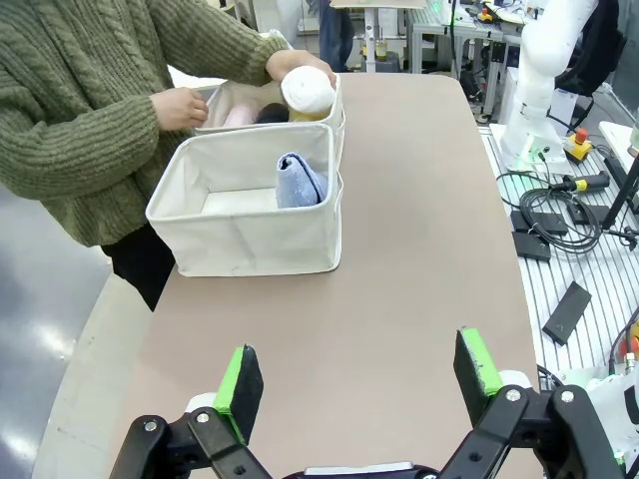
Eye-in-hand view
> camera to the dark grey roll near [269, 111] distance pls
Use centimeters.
~79.0 cm
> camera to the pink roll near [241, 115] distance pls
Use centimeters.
~78.2 cm
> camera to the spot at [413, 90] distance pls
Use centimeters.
~94.8 cm
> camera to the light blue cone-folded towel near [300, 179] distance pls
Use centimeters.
~48.0 cm
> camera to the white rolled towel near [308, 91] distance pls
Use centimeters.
~63.5 cm
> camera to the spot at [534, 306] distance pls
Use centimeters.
~64.7 cm
